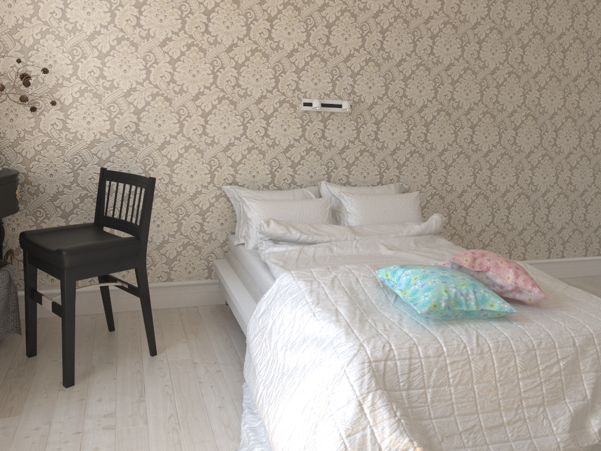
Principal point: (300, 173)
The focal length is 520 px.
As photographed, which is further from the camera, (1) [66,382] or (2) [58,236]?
(2) [58,236]

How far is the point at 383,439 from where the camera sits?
51.8 inches

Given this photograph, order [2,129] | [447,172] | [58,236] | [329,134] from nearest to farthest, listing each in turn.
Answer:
[58,236] → [2,129] → [329,134] → [447,172]

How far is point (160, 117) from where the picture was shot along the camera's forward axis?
9.59ft

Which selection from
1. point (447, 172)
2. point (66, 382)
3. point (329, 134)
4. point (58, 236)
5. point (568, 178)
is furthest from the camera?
point (568, 178)

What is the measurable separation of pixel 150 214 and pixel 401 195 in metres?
1.55

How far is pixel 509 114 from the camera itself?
3.70m

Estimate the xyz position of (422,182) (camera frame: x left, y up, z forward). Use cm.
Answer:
(-83, -7, 353)

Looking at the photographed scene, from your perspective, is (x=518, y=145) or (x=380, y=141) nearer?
(x=380, y=141)

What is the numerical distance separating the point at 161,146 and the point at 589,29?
3201 mm

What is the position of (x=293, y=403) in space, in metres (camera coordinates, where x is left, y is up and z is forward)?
(0.02, -0.71, 1.59)

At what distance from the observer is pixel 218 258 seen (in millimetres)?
3129

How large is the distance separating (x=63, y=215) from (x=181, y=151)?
72cm

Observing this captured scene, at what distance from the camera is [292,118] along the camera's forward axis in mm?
3175

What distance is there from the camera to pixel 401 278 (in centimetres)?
187

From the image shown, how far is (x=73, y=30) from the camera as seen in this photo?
8.94 feet

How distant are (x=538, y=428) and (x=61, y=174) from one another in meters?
2.47

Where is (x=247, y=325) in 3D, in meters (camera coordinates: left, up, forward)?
(0.21, -0.61, 2.08)

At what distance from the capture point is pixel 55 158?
277 cm

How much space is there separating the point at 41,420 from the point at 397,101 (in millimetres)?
2580

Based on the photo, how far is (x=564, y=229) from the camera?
3.99 meters

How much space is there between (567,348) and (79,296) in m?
2.42

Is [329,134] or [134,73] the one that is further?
[329,134]
